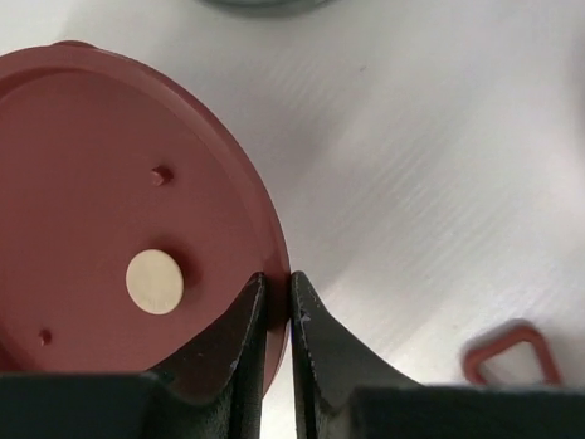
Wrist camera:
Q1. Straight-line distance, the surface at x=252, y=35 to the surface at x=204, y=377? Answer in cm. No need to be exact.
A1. 20

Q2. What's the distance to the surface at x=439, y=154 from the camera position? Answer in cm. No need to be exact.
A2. 22

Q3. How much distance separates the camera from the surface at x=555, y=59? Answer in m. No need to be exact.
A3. 0.21

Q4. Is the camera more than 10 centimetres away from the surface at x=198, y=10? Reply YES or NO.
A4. YES

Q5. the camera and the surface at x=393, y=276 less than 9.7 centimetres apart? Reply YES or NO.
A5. NO

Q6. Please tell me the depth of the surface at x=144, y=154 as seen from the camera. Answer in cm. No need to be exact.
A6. 15

